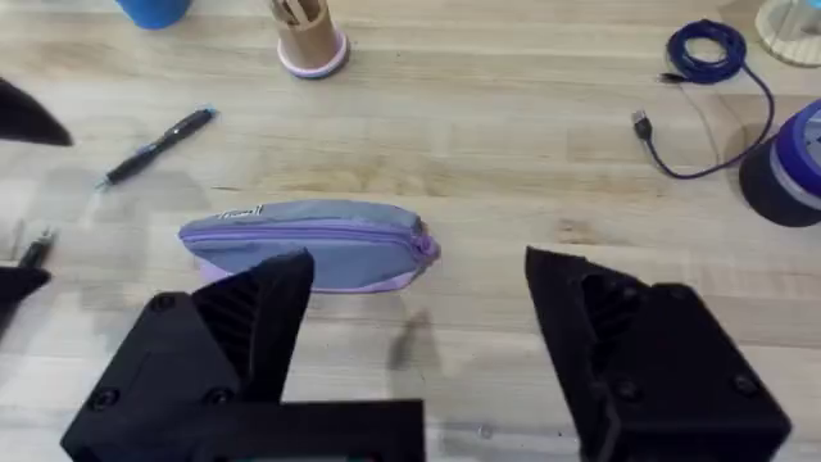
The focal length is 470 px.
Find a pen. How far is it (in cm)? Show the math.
Position in the image: (186, 127)
Edge pixels: (100, 188), (212, 108)
Size in pixels = sqrt((212 - 100)**2 + (188 - 108)**2) = 138 px
Actual size ~ 14.7 cm
Distance from the camera = focal length * actual size / size in pixels = 470 * 14.7 / 138 = 50.1 cm
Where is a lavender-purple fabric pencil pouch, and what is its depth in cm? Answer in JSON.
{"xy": [366, 239], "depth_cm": 38.5}
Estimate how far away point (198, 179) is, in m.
0.509
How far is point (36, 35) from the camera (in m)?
0.578
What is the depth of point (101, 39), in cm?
57.2
